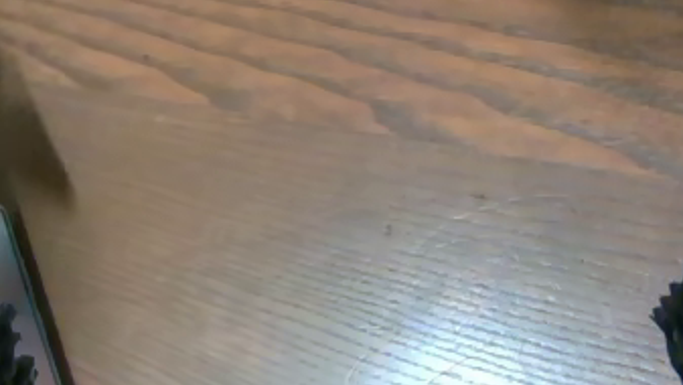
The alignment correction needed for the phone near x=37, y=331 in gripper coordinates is 14.1 centimetres to the left and 16.9 centimetres down.
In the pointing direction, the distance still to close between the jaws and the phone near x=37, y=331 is 17.7 centimetres.
